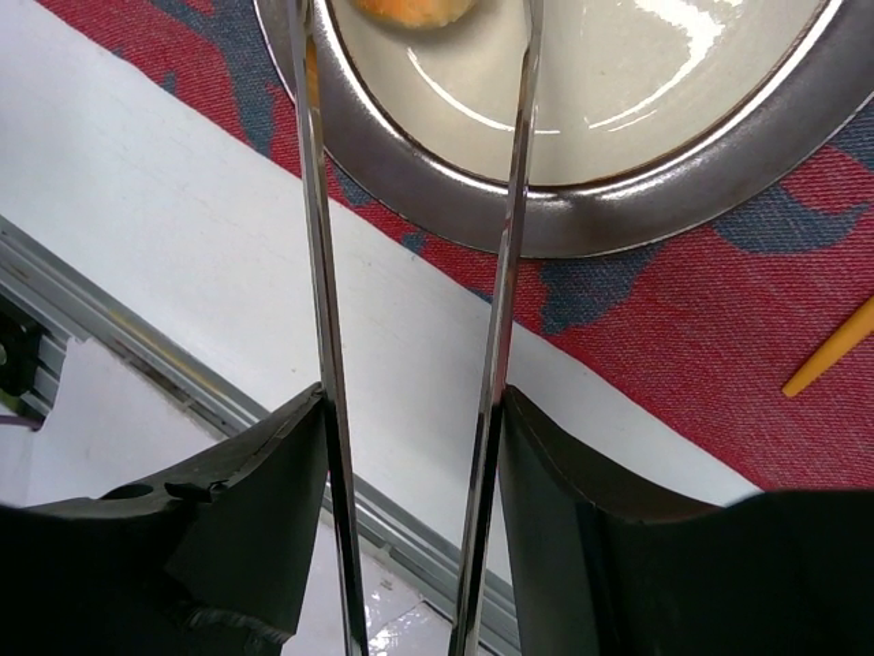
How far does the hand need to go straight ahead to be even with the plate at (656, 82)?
9.9 centimetres along the approach axis.
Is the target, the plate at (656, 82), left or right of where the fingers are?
Right, that's it.
